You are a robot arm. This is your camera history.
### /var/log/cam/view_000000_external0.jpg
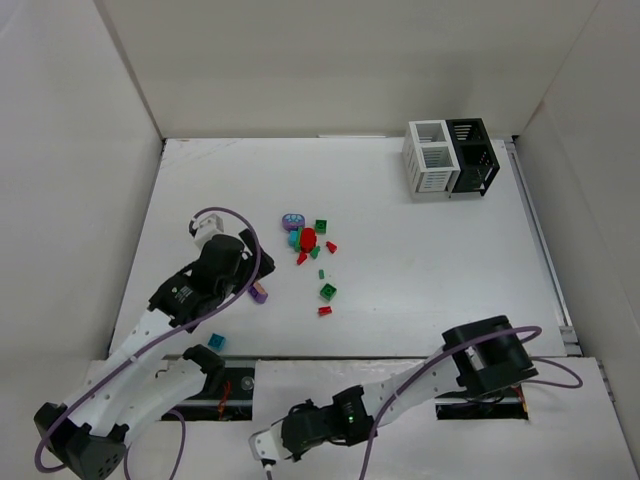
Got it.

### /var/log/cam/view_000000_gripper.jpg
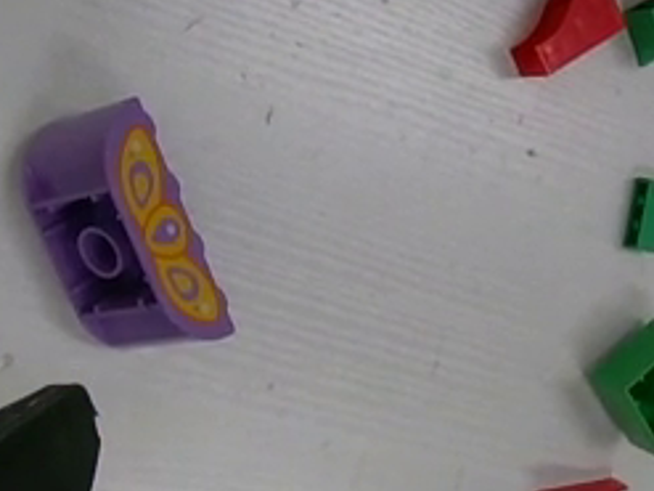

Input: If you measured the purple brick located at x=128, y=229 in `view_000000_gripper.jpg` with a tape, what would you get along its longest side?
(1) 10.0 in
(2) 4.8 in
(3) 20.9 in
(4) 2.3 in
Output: 4
